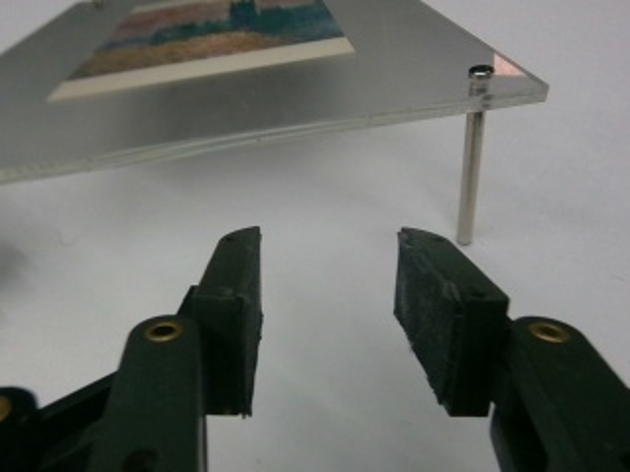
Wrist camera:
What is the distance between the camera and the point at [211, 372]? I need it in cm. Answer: 7.4
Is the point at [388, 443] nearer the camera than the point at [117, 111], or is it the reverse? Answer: point at [388, 443]
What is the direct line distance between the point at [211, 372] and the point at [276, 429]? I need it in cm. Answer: 7.6
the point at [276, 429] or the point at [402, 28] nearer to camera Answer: point at [276, 429]
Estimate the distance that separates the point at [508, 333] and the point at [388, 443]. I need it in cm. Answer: 8.2
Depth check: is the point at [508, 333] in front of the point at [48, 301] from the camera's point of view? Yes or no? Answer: yes
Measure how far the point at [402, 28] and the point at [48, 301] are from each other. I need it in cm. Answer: 19.8
